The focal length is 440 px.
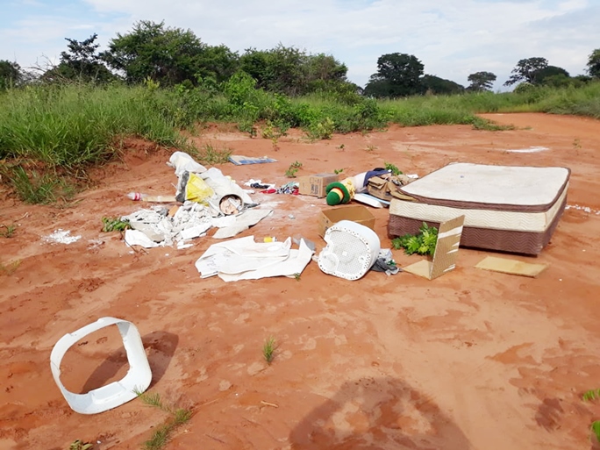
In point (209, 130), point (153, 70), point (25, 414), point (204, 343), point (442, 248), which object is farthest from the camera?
point (153, 70)

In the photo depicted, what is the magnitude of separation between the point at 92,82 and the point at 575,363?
8404mm

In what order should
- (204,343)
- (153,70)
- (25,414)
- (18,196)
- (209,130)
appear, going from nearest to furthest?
(25,414)
(204,343)
(18,196)
(209,130)
(153,70)

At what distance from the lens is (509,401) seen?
2.28 meters

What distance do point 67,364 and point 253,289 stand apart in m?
1.34

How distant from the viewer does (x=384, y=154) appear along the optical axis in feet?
27.5

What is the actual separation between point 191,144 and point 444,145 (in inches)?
219

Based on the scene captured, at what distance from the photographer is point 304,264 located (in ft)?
12.3

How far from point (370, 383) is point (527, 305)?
4.86ft

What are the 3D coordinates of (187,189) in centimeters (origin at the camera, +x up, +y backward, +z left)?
(42, -519, 132)

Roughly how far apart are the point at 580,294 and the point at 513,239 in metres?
0.67

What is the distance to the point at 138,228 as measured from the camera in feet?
15.0

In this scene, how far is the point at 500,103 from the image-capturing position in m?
17.4

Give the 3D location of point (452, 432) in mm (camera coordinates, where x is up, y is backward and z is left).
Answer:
(-981, -2086, -719)

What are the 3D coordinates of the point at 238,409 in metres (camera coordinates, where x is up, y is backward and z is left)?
(-0.94, -2.26, 0.32)

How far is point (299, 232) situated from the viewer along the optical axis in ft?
14.8

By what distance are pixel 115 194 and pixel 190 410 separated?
13.9 ft

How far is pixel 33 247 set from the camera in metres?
4.36

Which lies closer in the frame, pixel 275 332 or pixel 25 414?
pixel 25 414

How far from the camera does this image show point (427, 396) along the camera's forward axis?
2.31m

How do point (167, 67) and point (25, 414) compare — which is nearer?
point (25, 414)

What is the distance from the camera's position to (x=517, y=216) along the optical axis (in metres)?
3.66

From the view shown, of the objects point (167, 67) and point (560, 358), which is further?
point (167, 67)
